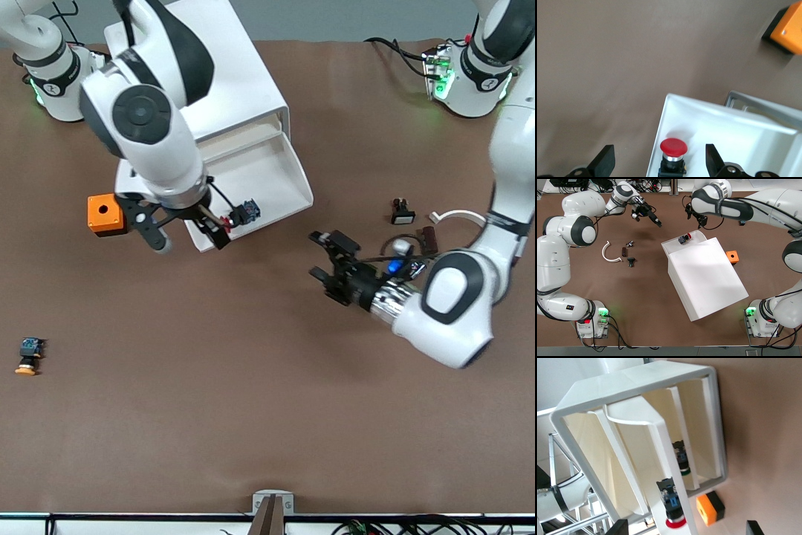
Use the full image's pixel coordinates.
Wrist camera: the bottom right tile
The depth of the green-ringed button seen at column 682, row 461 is 44.8 centimeters.
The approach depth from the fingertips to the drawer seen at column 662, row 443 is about 7.5 centimeters.
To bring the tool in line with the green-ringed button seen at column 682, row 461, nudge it left.
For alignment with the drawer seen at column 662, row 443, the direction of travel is left.
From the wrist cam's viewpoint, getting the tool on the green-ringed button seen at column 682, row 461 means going up.
